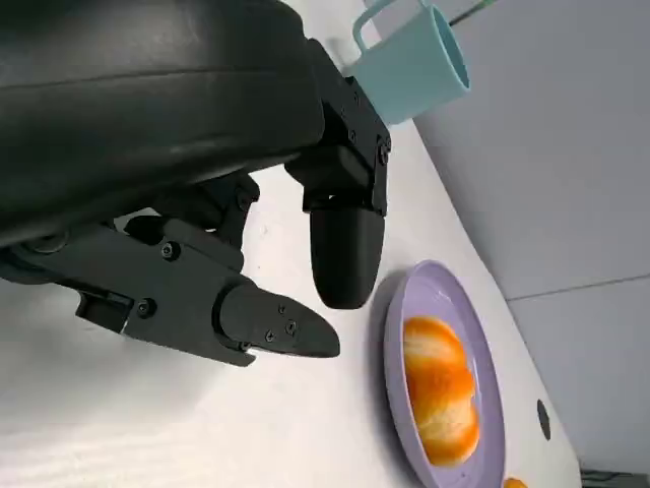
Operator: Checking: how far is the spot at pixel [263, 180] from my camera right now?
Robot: 0.239 m
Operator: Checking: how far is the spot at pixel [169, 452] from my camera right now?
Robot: 0.151 m
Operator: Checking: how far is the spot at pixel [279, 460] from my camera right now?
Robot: 0.189 m
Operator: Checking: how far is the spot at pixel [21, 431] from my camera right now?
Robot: 0.119 m
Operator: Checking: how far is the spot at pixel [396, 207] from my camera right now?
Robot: 0.376 m
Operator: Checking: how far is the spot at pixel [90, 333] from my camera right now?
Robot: 0.142 m
